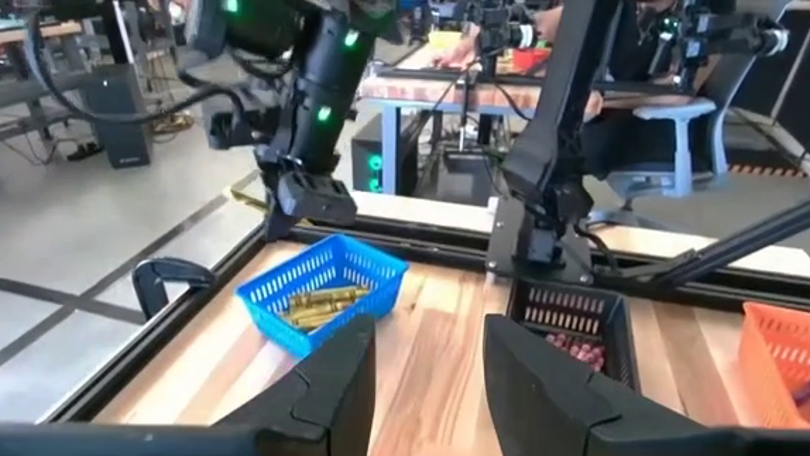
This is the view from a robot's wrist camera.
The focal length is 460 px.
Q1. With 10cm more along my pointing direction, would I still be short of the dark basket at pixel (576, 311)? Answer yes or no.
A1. Yes

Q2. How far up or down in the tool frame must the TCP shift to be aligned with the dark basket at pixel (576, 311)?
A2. 16.0cm down

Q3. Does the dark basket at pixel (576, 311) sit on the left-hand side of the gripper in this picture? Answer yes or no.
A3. No

